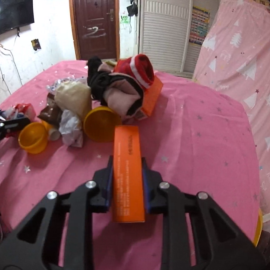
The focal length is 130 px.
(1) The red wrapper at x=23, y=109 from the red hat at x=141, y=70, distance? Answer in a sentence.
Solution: The vector from the red wrapper at x=23, y=109 to the red hat at x=141, y=70 has a length of 18.1 centimetres.
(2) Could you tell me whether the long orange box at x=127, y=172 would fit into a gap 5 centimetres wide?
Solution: yes
